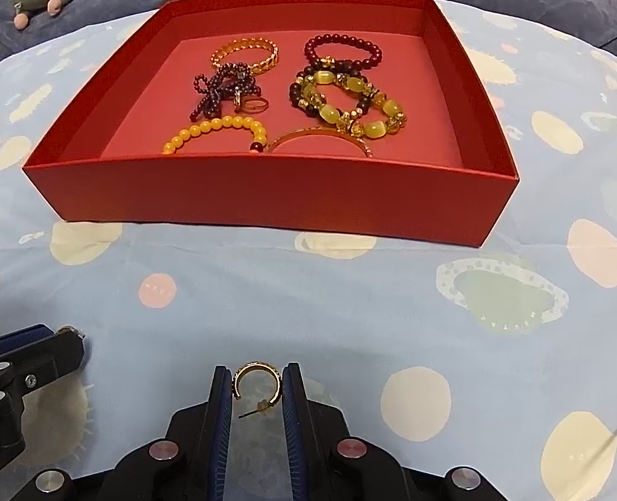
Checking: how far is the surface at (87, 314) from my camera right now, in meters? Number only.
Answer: 0.163
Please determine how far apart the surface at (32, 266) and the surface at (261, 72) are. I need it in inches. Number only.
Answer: 8.5
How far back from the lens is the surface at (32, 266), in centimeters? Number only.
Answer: 18.2
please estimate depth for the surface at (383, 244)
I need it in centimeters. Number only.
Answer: 17.8
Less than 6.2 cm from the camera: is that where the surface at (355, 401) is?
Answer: Nope.
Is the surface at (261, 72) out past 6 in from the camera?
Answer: Yep.
